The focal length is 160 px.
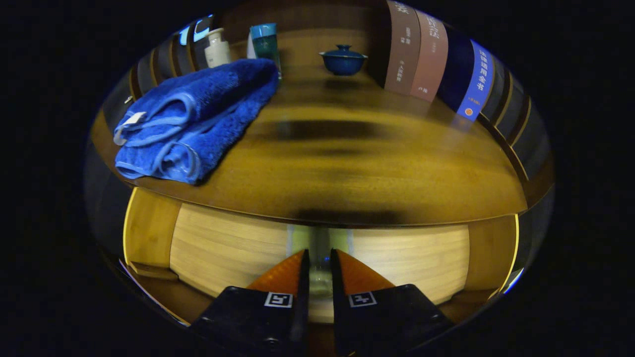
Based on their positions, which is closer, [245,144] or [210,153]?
[210,153]

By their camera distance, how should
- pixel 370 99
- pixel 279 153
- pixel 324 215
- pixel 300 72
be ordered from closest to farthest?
pixel 324 215 → pixel 279 153 → pixel 370 99 → pixel 300 72

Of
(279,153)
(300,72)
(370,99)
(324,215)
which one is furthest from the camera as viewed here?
(300,72)

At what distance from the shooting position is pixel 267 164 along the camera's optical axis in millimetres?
101

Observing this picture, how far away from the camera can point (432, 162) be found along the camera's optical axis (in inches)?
3.93

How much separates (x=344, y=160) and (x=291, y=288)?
94mm

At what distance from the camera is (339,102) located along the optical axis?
145mm

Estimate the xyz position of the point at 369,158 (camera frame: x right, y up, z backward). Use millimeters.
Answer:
(31, 20, -102)

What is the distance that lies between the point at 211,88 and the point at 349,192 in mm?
121

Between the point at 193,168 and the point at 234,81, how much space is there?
8.1cm

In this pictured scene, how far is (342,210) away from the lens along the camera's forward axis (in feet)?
0.273

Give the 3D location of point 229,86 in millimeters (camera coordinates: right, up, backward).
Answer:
(-68, 84, -84)

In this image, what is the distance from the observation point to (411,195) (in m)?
0.086

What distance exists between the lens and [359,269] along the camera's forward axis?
0.302ft

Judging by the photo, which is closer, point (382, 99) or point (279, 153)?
point (279, 153)

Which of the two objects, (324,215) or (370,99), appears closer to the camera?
(324,215)

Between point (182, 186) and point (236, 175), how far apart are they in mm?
54

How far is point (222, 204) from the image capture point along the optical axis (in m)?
0.085

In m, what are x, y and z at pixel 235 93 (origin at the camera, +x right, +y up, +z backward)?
(-0.068, 0.084, -0.096)

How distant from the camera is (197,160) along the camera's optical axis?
2.96 inches

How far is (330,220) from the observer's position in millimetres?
80

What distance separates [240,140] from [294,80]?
160 mm

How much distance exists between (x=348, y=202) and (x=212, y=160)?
0.090 meters
